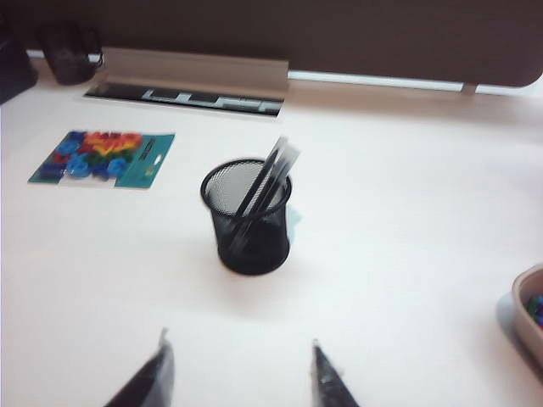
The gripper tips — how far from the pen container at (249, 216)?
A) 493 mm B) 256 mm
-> B
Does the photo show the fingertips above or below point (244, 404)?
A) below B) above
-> B
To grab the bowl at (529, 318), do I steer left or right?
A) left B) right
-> B
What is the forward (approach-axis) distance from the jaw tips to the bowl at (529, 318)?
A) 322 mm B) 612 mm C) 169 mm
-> C
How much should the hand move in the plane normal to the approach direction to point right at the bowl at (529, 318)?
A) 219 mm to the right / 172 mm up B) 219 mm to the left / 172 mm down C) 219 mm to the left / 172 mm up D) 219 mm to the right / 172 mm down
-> D
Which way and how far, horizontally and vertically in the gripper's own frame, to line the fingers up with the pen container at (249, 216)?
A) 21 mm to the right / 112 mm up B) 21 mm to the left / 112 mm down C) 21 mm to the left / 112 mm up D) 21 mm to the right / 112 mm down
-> B
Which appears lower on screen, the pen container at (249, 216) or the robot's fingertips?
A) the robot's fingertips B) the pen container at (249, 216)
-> A
